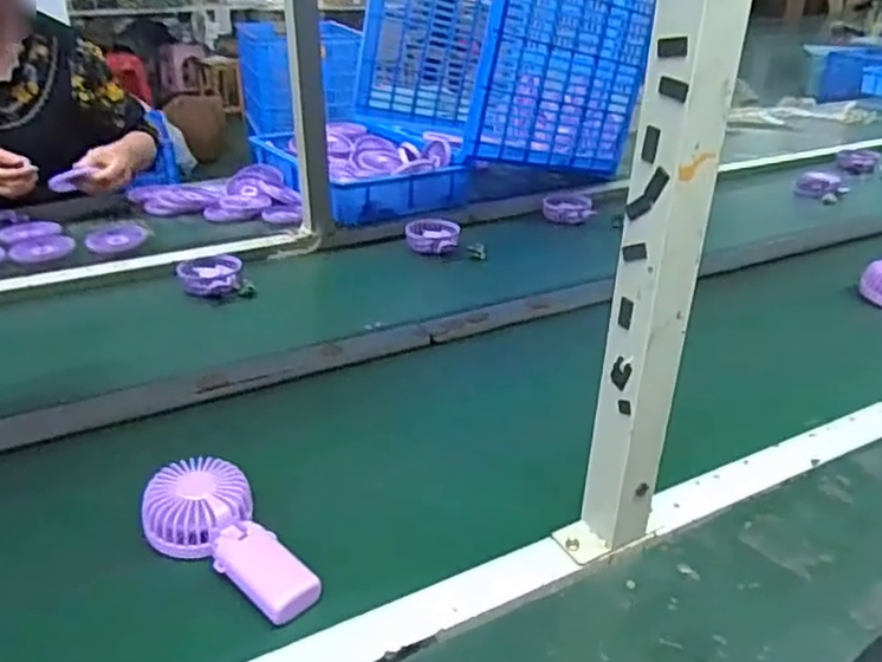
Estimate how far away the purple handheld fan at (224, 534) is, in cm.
60.0
